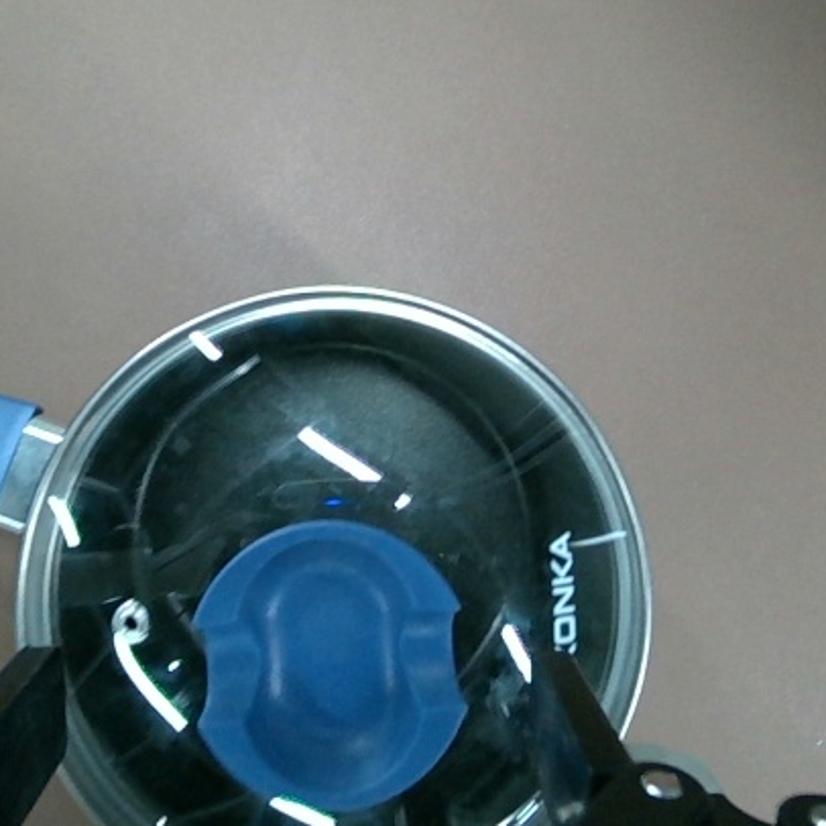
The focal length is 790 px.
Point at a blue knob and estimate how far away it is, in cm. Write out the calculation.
Pixel: (326, 658)
Endpoints: (208, 672), (456, 662)
Size in the image = sqrt((456 - 208)**2 + (672 - 662)**2) = 248 px
Physical size ~ 5.2 cm
Depth = focal length * physical size / size in the image = 790 * 5.2 / 248 = 16.6 cm
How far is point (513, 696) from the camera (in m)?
0.227
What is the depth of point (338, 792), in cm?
16.5
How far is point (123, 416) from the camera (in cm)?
22.2
